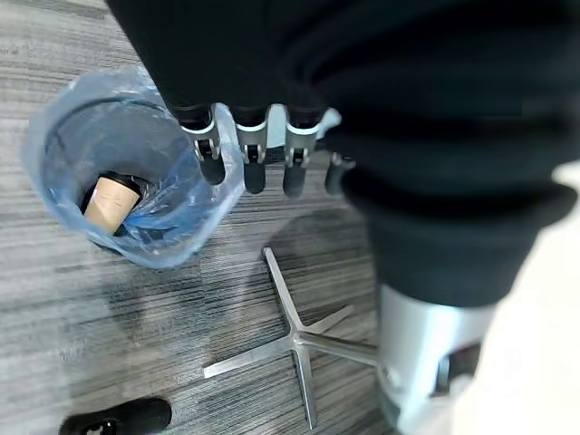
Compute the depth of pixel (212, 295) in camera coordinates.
It's 23.6 inches away.

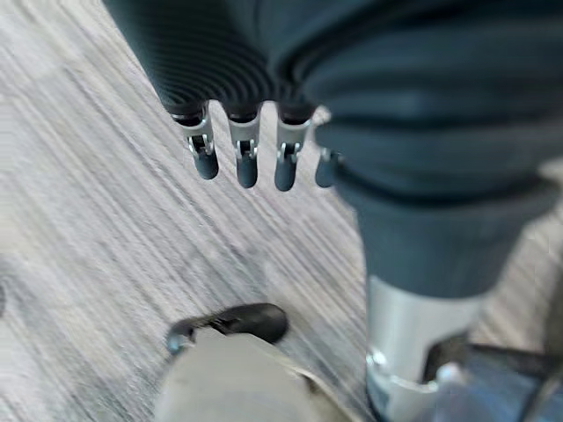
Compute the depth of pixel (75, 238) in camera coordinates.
It's 17.1 inches away.

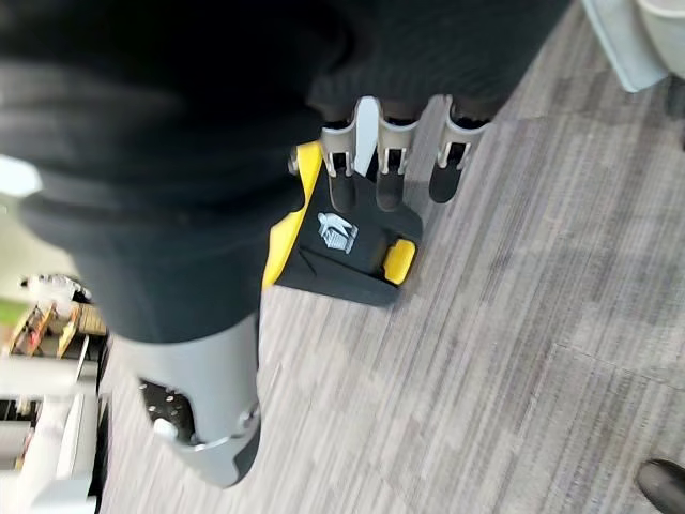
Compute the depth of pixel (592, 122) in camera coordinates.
It's 25.3 inches away.

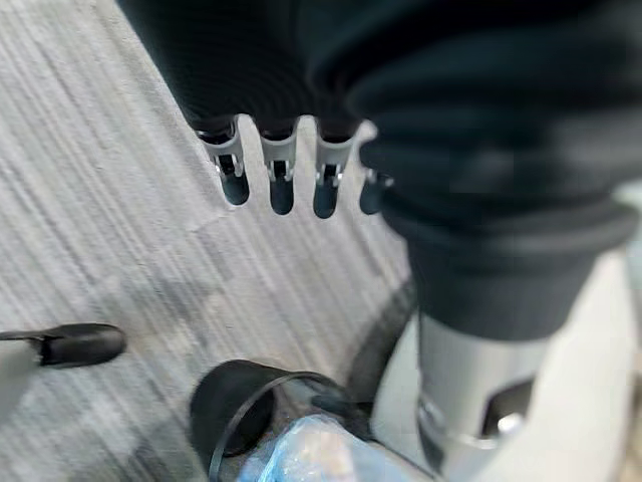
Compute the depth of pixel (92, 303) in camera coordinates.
It's 18.6 inches away.

